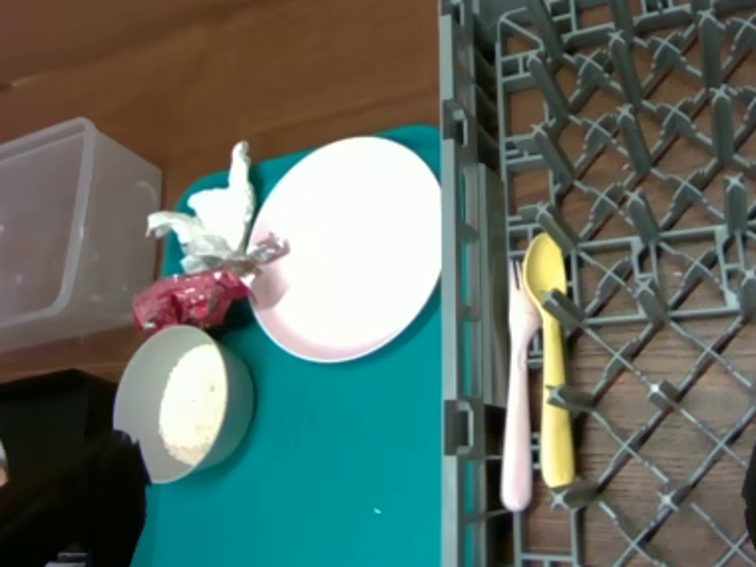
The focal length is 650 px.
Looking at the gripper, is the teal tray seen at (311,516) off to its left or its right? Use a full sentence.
To bring the tool in line with the teal tray seen at (311,516), nudge it left.

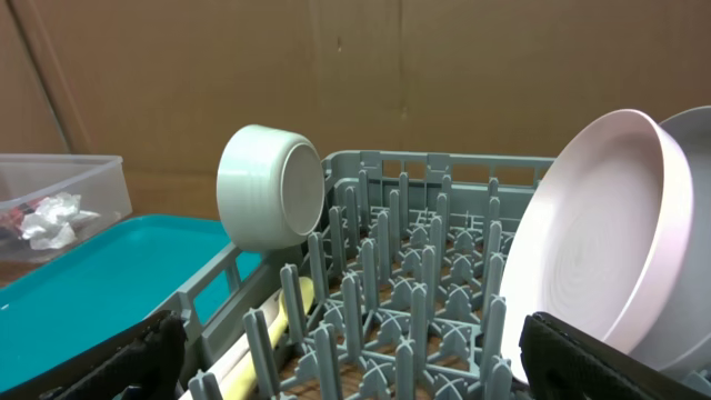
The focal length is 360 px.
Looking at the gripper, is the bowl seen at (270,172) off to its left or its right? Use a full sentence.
To bring the tool in line with the bowl seen at (270,172), nudge it left.

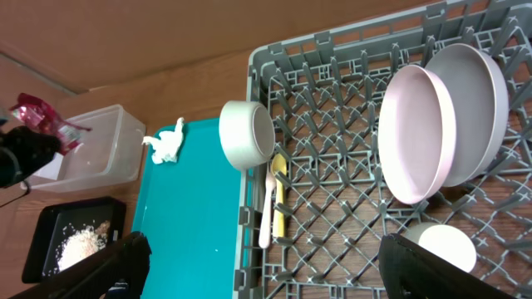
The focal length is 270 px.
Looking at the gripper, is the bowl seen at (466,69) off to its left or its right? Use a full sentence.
To bring the tool in line with the bowl seen at (466,69), nudge it right.

